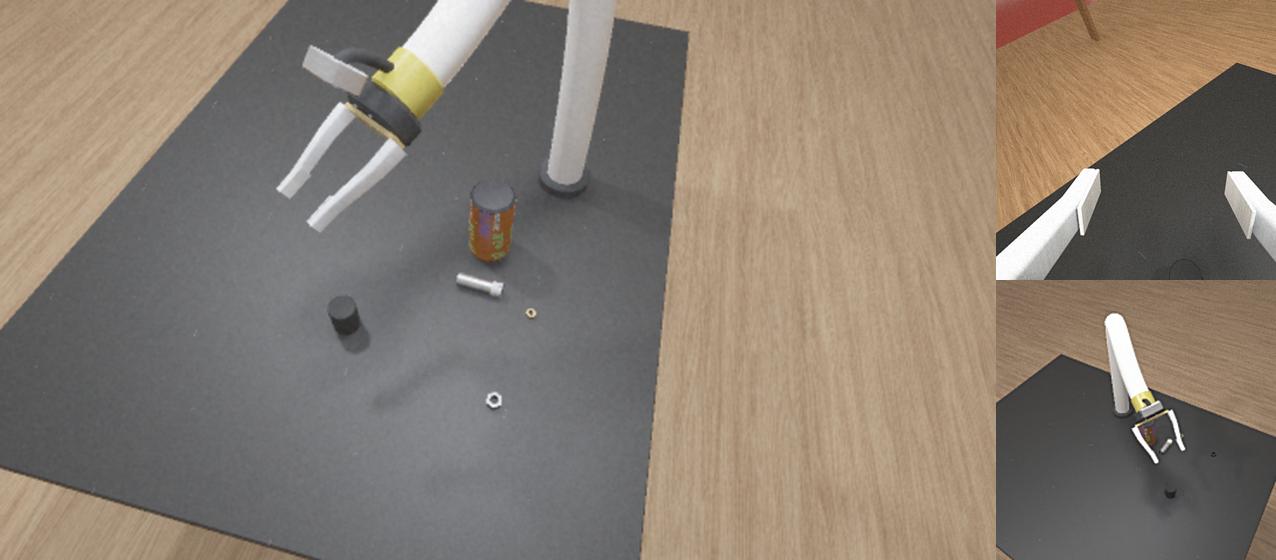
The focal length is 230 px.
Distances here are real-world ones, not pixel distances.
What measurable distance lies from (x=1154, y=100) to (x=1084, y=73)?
3.226 ft

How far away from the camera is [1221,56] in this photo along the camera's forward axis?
6.051ft

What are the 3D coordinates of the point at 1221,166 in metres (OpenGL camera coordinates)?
(0.154, -0.048, -0.405)

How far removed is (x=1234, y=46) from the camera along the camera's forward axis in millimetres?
1882

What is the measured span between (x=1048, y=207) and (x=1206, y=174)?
1.011 ft

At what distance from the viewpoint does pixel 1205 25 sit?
2304 millimetres

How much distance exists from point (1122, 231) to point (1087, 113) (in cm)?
153.8

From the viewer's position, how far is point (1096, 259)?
1.186ft

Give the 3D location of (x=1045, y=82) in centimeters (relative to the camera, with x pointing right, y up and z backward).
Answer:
(-93.3, 59.3, -242.9)

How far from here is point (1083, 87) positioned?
2131mm

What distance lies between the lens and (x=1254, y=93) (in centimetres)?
50.6

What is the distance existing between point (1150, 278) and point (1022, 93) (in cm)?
248.0

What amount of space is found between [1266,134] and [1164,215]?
24.8cm

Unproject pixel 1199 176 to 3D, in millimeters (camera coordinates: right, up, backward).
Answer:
(114, -65, -405)

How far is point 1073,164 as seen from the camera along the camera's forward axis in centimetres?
149.0

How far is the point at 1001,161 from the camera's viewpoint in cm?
172.8

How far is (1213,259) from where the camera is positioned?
31.1 cm
